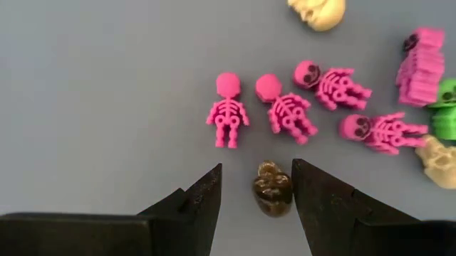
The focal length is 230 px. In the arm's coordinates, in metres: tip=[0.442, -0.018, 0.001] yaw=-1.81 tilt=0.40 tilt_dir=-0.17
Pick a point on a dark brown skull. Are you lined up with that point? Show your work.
Dark brown skull: at (271, 188)
Where the gripper would land: (251, 170)
Error right in the picture ≈ 0.008 m
Error up in the picture ≈ -0.006 m
Picture right, in the arm's axes = (cos(yaw), sin(yaw)) = (cos(-1.81), sin(-1.81)) = (-0.237, -0.972)
Picture up, in the arm's axes = (-sin(yaw), cos(yaw)) = (0.972, -0.237)
Move = error right × picture right + error up × picture up = 0.008 × (-0.237, -0.972) + (-0.006) × (0.972, -0.237) = (-0.008, -0.006) m
Target = tip + move = (0.442, -0.018) + (-0.008, -0.006) = (0.434, -0.024) m
Distance to move = √((-0.008)² + (-0.006)²) = 0.010 m
Lined up (within 0.02 m)? 0.010 < 0.02, so yes
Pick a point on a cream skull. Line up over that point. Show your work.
Cream skull: at (318, 13)
Where the gripper would land: (251, 170)
Error right in the picture ≈ 0.028 m
Error up in the picture ≈ 0.071 m
Picture right, in the arm's axes = (cos(yaw), sin(yaw)) = (cos(-1.81), sin(-1.81)) = (-0.237, -0.972)
Picture up, in the arm's axes = (-sin(yaw), cos(yaw)) = (0.972, -0.237)
Move = error right × picture right + error up × picture up = 0.028 × (-0.237, -0.972) + 0.071 × (0.972, -0.237) = (0.062, -0.044) m
Target = tip + move = (0.442, -0.018) + (0.062, -0.044) = (0.504, -0.062) m
Distance to move = √(0.062² + (-0.044)²) = 0.076 m
Lined up to begin with (within 0.02 m)? 0.076 ≥ 0.02, so no
